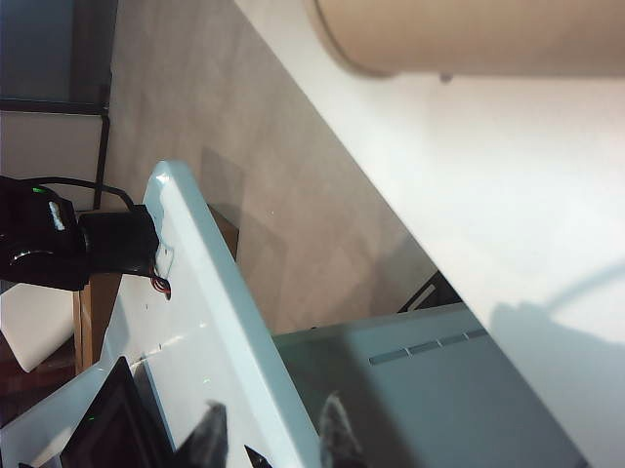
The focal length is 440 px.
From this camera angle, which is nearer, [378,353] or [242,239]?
[378,353]

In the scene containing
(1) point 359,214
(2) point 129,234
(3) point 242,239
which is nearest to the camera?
(2) point 129,234

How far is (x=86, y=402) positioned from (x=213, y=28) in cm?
163.0

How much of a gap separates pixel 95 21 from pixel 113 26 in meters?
0.115

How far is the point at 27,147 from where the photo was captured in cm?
296.8

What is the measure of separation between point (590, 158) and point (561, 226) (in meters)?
0.022

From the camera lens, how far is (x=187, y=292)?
39.9 centimetres

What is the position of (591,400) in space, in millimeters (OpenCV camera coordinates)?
(84, 52, 137)

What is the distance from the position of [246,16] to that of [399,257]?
961mm

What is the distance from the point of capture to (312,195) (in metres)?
1.439

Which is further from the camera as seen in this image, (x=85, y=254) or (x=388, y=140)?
(x=85, y=254)

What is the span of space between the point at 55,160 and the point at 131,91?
83.9 cm

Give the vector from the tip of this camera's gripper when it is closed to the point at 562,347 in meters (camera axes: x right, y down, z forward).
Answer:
(0.087, 0.000, 0.046)

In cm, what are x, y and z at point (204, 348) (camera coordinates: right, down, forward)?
(-9.8, 10.0, 38.2)

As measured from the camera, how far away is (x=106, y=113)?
125.50 inches

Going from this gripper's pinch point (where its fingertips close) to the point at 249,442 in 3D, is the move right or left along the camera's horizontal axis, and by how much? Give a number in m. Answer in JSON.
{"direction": "left", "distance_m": 0.042}

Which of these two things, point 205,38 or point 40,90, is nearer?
point 205,38

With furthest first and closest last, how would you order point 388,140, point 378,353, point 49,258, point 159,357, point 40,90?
1. point 40,90
2. point 378,353
3. point 159,357
4. point 49,258
5. point 388,140

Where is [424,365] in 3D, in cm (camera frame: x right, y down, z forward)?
(13.2, 16.4, 55.2)

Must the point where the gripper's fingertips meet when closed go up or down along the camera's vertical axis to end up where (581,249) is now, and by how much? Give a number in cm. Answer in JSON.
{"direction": "up", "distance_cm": 3.2}

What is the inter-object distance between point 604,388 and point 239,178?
1.743 metres

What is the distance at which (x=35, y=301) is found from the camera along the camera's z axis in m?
2.127

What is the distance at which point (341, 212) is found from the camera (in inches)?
52.72

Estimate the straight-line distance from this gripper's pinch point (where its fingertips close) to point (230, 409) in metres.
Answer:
0.281

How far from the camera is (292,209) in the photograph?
1.534 m

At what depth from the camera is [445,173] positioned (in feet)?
0.557

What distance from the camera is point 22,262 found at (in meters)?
0.365
